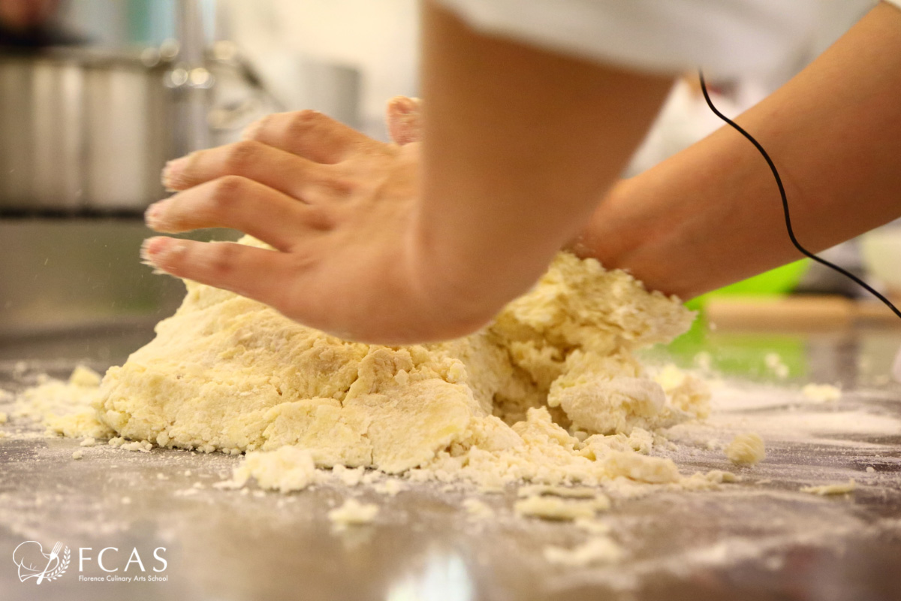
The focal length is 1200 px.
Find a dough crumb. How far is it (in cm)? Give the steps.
Position in the image: (278, 469)
Edges: (219, 487), (315, 468)
Span in the image = sqrt((315 - 219)^2 + (487 - 468)^2) = 98 px
Actual span: about 4.5 cm
Depth = focal length * actual span / span in the image = 1200 * 4.5 / 98 = 55.1 cm
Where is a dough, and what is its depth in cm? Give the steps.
Position in the image: (416, 391)
Edges: (60, 427), (704, 387)
Span in the image = sqrt((704 - 60)^2 + (427 - 387)^2) = 645 px
Actual span: about 33.6 cm
Depth = focal length * actual span / span in the image = 1200 * 33.6 / 645 = 62.5 cm
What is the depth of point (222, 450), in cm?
61.0
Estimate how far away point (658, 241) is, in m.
0.668
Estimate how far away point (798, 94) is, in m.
0.648
